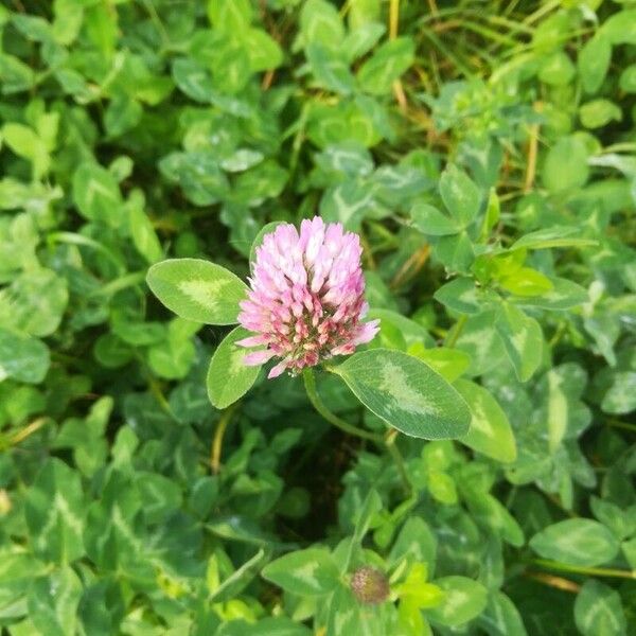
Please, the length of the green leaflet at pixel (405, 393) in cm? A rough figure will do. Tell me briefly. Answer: around 3 centimetres
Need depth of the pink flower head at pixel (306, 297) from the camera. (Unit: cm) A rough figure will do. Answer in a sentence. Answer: It's about 22 centimetres away.
